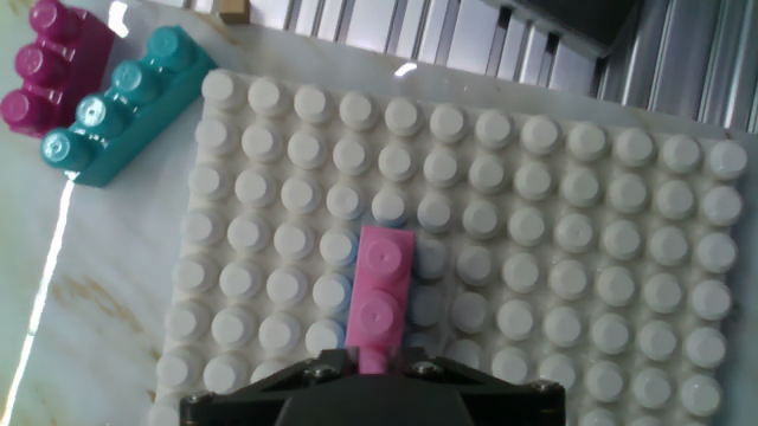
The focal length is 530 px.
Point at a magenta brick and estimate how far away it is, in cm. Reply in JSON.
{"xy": [53, 62], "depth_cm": 36.3}
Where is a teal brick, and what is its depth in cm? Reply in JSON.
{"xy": [124, 107], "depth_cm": 36.9}
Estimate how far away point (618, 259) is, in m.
0.365
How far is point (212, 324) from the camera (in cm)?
36.1
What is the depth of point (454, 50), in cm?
41.8
